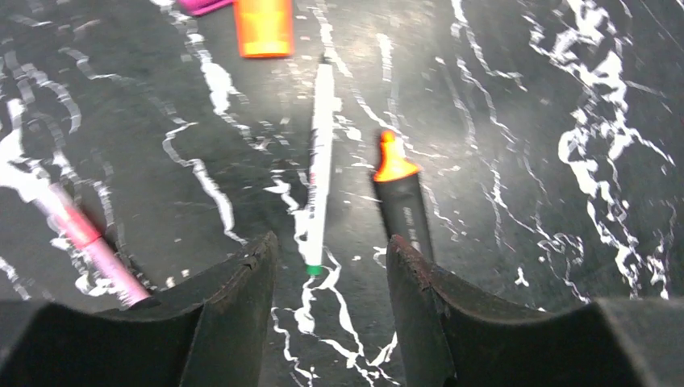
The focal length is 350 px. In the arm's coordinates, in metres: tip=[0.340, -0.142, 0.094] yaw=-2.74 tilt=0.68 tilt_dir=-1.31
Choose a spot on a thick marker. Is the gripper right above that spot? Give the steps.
Thick marker: at (395, 179)
Going straight down, the gripper lands at: (319, 203)
Gap right in the image ≈ 0.046 m
Gap up in the image ≈ 0.015 m
Image right, in the arm's axes = (cos(yaw), sin(yaw)) = (cos(-2.74), sin(-2.74)) = (-0.920, -0.391)
Image up, in the arm's axes = (-sin(yaw), cos(yaw)) = (0.391, -0.920)
Move = gap right · image right + gap up · image up = 0.046 · (-0.920, -0.391) + 0.015 · (0.391, -0.920) = (-0.036, -0.032) m
Goal = tip + move = (0.340, -0.142) + (-0.036, -0.032) = (0.304, -0.174) m
Distance to move = √((-0.036)² + (-0.032)²) = 0.048 m
Lined up (within 0.02 m)? 0.048 ≥ 0.02, so no
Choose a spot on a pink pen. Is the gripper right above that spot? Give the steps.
Pink pen: at (56, 205)
Going straight down, the gripper lands at: (319, 203)
Gap right in the image ≈ -0.151 m
Gap up in the image ≈ 0.003 m
Image right, in the arm's axes = (cos(yaw), sin(yaw)) = (cos(-2.74), sin(-2.74)) = (-0.920, -0.391)
Image up, in the arm's axes = (-sin(yaw), cos(yaw)) = (0.391, -0.920)
Move = gap right · image right + gap up · image up = -0.151 · (-0.920, -0.391) + 0.003 · (0.391, -0.920) = (0.140, 0.056) m
Goal = tip + move = (0.340, -0.142) + (0.140, 0.056) = (0.480, -0.086) m
Distance to move = √(0.140² + 0.056²) = 0.151 m
Lined up (within 0.02 m)? 0.151 ≥ 0.02, so no
